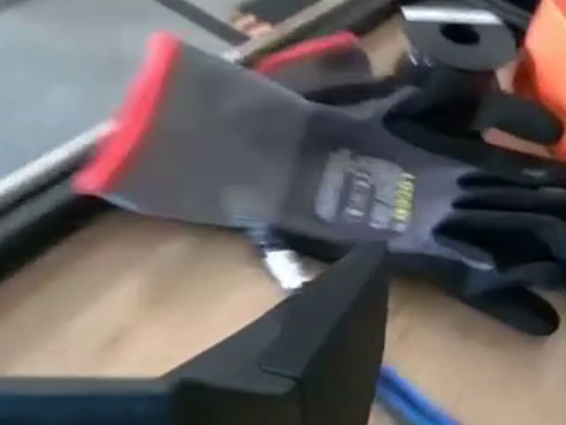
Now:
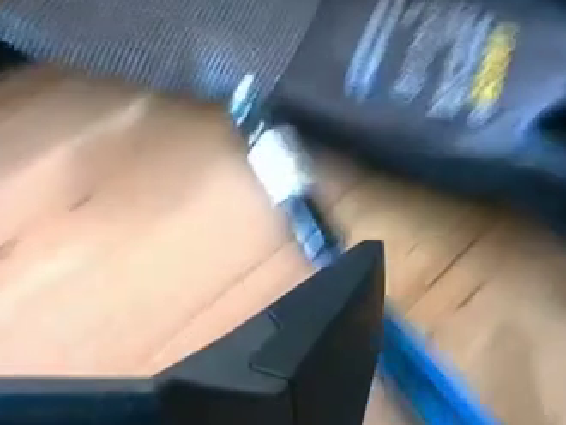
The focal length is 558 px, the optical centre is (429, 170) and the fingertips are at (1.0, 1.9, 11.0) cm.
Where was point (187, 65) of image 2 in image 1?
[221, 208]
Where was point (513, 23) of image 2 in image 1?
[412, 169]
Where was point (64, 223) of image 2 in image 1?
[152, 315]
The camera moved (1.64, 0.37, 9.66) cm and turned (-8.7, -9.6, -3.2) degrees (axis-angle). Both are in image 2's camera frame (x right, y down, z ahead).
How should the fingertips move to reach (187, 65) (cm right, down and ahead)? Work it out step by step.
Match in image 1: (221, 208)
Lens distortion: small
Corrected for the turn = (221, 208) rotated by (8.7, 9.6, 3.2) degrees = (322, 115)
Parallax in x = 322 - 187 = 135 px
Pixels from centre = 322 - 429 = -107 px
Depth = (focal length × move right - pixels from centre × move ahead) / parallax = (558 × 1.64 - (-107) × 9.66) / 135 = (915.12 - (-1033.62)) / 135 = 1948.74 / 135 = 14.4 cm
Right of the camera = (x - centre x) × depth / focal length = (187 - 429) × 14.4 / 558 = -6.2 cm
Down from the camera = (y - centre y) × depth / focal length = (65 - 170) × 14.4 / 558 = -2.7 cm
Offset = (right, down, depth) - fingertips = (-6.2, -2.7, 14.4) - (1.0, 1.9, 11.0) = (-7.2, -4.6, 3.4) cm
Between the fingers? no
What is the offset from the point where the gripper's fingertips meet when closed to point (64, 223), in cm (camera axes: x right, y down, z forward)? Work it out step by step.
Match in image 1: (152, 315)
Lens distortion: small
Corrected for the turn = (152, 315) rotated by (8.7, 9.6, 3.2) degrees = (261, 209)
Parallax in x = 261 - 64 = 197 px
Pixels from centre = 261 - 429 = -168 px
Depth = (focal length × move right - pixels from centre × move ahead) / parallax = (558 × 1.64 - (-168) × 9.66) / 197 = (915.12 - (-1622.88)) / 197 = 2538 / 197 = 12.9 cm
Right of the camera = (x - centre x) × depth / focal length = (64 - 429) × 12.9 / 558 = -8.4 cm
Down from the camera = (y - centre y) × depth / focal length = (223 - 170) × 12.9 / 558 = 1.2 cm
Offset = (right, down, depth) - fingertips = (-8.4, 1.2, 12.9) - (1.0, 1.9, 11.0) = (-9.4, -0.7, 1.9) cm
Between the fingers? no
